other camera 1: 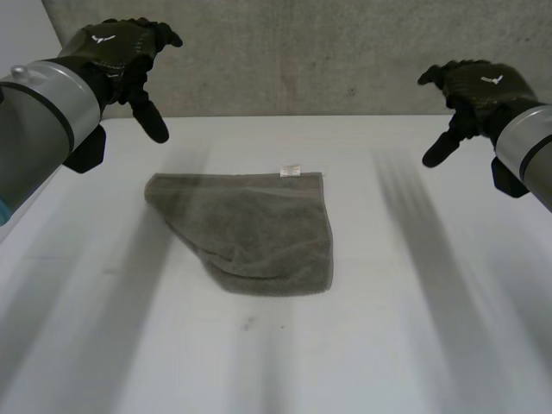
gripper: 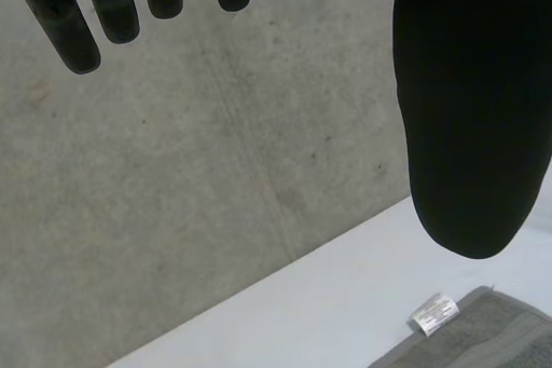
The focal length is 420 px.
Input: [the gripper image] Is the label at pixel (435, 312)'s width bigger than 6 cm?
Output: Nope
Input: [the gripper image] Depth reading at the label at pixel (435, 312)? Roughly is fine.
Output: Around 45 cm
